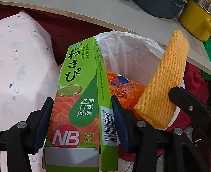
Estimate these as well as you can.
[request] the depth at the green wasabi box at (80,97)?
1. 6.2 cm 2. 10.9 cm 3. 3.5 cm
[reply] 2. 10.9 cm
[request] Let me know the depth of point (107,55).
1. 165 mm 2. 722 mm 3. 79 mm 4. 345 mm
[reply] 4. 345 mm
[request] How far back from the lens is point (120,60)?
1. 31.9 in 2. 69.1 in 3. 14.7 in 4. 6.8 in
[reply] 3. 14.7 in
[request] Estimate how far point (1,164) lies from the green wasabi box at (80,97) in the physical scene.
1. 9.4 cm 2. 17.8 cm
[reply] 2. 17.8 cm
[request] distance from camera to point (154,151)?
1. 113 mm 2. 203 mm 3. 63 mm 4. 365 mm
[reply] 3. 63 mm
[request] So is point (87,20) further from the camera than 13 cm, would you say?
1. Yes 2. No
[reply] 1. Yes
